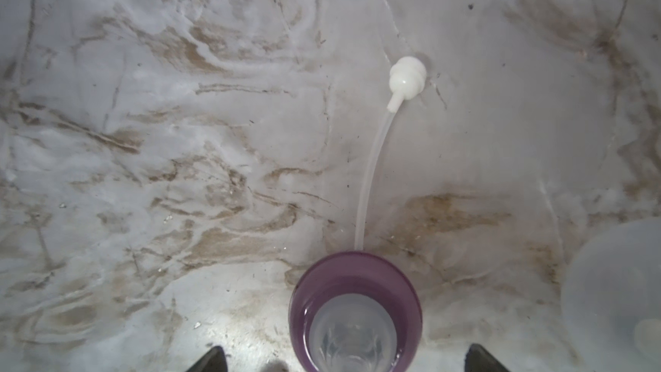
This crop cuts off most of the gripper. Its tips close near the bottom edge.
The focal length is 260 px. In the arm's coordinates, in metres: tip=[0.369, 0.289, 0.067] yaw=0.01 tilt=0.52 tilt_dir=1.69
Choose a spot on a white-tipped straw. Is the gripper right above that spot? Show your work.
White-tipped straw: pixel (407, 80)
Going straight down, the gripper lands at: (351, 342)
Error right in the picture ≈ 0.027 m
Error up in the picture ≈ 0.117 m
Picture right, in the arm's axes = (cos(yaw), sin(yaw)) = (cos(0.01), sin(0.01)) = (1.000, 0.010)
Picture up, in the arm's axes = (-sin(yaw), cos(yaw)) = (-0.010, 1.000)
Move = error right · picture right + error up · picture up = 0.027 · (1.000, 0.010) + 0.117 · (-0.010, 1.000) = (0.026, 0.117) m
Target = tip + move = (0.369, 0.289) + (0.026, 0.117) = (0.395, 0.406) m
Length of the move = √(0.026² + 0.117²) = 0.120 m
Lined up (within 0.02 m)? 0.120 ≥ 0.02, so no
